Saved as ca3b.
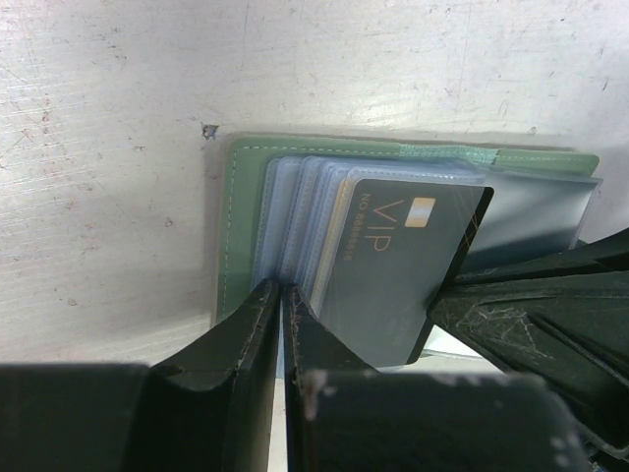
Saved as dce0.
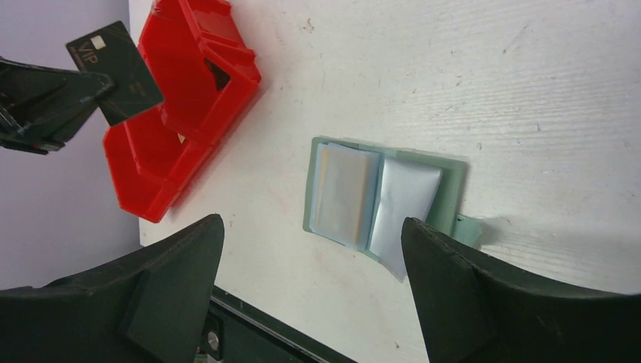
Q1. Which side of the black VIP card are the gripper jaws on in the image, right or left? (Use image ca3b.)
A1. Left

